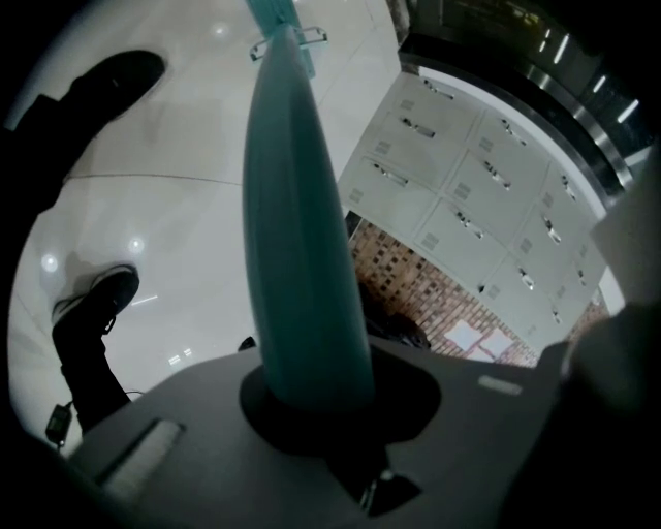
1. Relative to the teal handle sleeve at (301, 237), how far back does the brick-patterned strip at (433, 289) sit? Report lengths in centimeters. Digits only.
95.6
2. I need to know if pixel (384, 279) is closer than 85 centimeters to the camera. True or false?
false
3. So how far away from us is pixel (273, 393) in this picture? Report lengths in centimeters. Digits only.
6.0
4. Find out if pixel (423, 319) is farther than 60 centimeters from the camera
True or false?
true
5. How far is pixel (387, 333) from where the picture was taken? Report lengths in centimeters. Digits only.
91.9
